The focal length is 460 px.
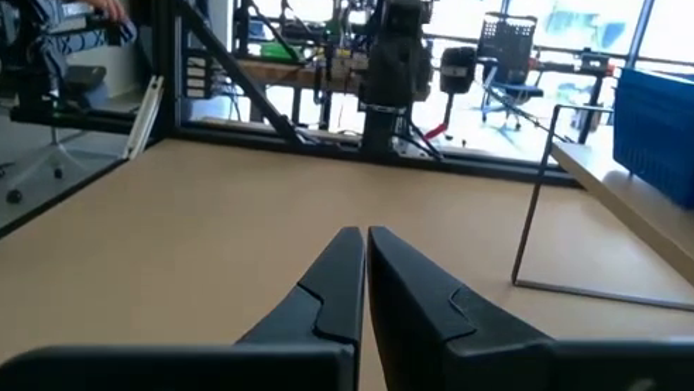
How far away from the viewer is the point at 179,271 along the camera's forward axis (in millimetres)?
441

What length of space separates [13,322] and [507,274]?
456mm

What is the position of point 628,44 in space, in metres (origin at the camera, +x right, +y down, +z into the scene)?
(2.181, -1.171, 3.560)

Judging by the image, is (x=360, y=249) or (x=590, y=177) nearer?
(x=360, y=249)

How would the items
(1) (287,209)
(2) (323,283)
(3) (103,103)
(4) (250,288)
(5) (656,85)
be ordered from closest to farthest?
(2) (323,283), (5) (656,85), (4) (250,288), (1) (287,209), (3) (103,103)

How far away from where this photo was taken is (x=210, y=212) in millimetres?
569

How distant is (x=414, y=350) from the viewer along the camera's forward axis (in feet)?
0.242

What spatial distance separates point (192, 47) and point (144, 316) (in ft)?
1.977

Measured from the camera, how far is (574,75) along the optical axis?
3.450 m

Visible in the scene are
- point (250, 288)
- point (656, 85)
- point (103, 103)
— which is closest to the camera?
point (656, 85)

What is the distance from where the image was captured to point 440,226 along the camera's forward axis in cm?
60.2

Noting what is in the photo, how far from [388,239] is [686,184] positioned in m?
0.265

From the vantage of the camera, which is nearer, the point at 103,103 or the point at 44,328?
the point at 44,328

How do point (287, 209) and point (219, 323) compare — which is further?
point (287, 209)

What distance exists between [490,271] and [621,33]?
151.54 inches

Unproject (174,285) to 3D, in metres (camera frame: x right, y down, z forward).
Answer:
(-0.159, 0.083, 0.418)

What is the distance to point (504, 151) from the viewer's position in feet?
2.698

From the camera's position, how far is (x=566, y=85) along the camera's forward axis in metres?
3.466

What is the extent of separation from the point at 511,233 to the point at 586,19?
363.6 cm

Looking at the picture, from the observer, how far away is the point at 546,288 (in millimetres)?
478

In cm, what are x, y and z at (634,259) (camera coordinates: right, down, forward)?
(34.7, 7.6, 56.6)

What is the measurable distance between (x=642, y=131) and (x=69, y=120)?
100.6 cm

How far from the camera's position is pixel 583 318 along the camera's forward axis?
0.438 metres
